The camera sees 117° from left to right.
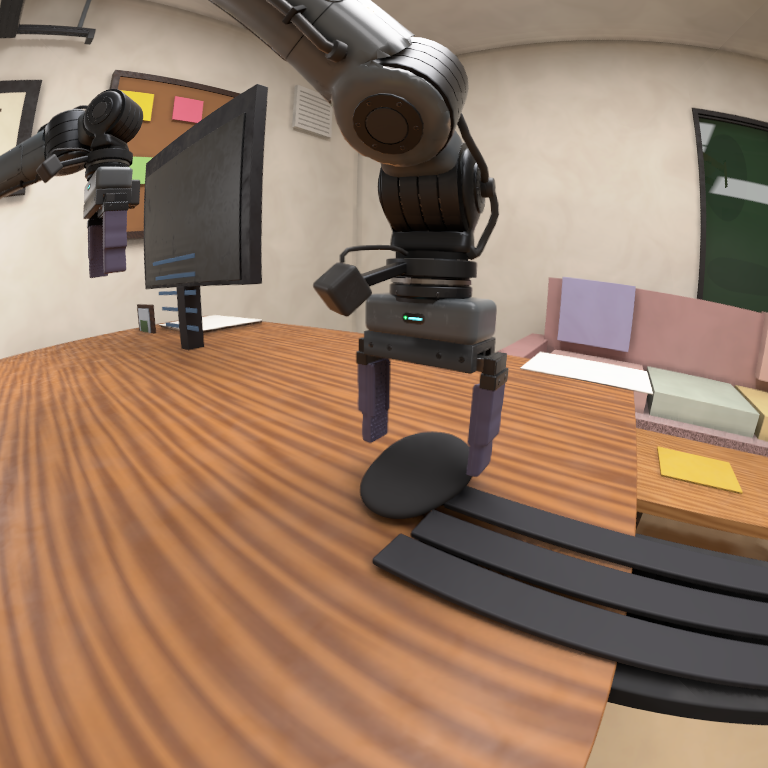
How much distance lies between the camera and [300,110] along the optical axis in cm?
228.2

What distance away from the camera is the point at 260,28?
0.459 feet

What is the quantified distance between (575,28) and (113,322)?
11.481ft

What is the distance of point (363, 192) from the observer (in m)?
3.030

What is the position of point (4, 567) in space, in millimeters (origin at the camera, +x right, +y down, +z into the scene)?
(-297, 143, 159)

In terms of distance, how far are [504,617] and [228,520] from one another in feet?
0.712

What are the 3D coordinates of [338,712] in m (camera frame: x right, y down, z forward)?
(-0.022, 0.156, 0.130)

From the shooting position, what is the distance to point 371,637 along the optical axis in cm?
17.7

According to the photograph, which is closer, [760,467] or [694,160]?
[760,467]

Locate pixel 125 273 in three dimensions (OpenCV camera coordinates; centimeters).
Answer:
(-142.7, -61.0, 167.1)

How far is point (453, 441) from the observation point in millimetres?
344

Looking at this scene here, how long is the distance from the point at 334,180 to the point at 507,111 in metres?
1.508

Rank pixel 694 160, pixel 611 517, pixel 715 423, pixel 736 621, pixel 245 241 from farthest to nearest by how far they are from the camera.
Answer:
1. pixel 694 160
2. pixel 715 423
3. pixel 245 241
4. pixel 611 517
5. pixel 736 621

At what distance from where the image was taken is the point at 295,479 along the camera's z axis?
0.339 m

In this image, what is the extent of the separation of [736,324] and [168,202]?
2.553 meters

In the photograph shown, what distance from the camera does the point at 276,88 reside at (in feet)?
6.863

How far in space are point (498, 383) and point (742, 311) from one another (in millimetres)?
2166

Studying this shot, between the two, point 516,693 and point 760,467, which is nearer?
point 516,693

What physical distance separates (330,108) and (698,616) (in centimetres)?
344.3

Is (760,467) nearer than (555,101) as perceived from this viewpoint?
Yes

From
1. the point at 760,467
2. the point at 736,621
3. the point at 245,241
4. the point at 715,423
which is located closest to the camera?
the point at 736,621

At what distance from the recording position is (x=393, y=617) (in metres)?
0.192

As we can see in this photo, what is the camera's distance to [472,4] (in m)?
1.479
